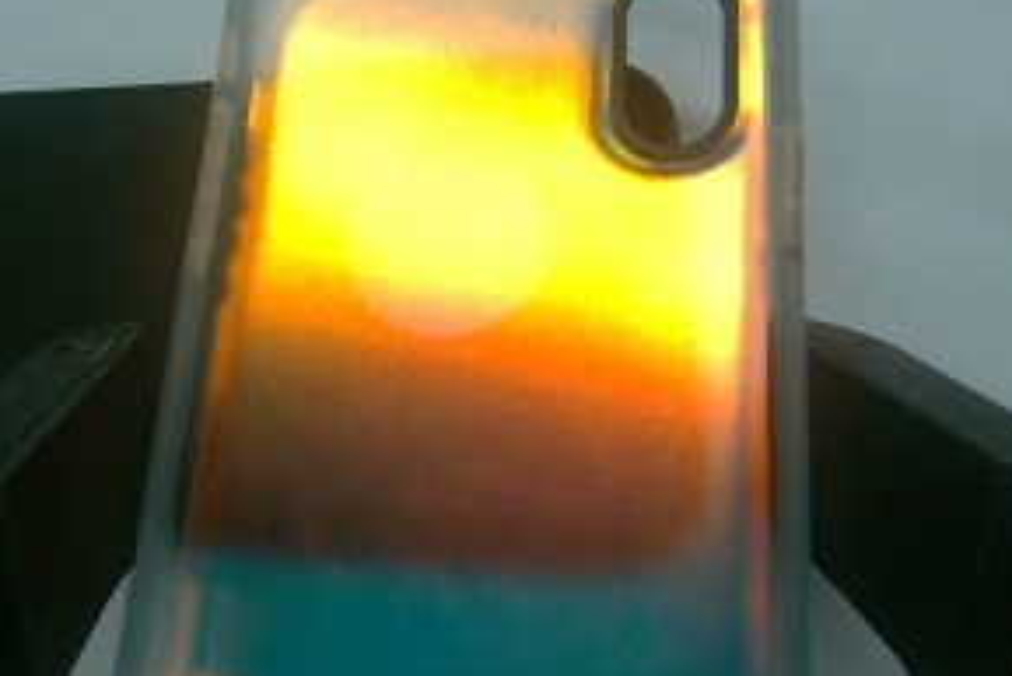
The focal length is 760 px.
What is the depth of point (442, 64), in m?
0.09
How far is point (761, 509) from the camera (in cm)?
7.7
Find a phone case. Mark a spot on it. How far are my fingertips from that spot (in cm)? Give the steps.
Where the fingertips would meet: pixel (461, 422), depth ≈ 11.2 cm
Phone case: pixel (467, 583), depth ≈ 7.8 cm
Ahead = object depth - fingertip depth = 7.8 - 11.2 = -3.4 cm
Right of the fingertips ≈ -0.2 cm
Down from the fingertips ≈ 1.5 cm
Total distance = sqrt(ahead^2 + right^2 + down^2) = sqrt((-3.4)^2 + (-0.2)^2 + 1.5^2) = 3.7 cm
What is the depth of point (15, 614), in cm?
6.4
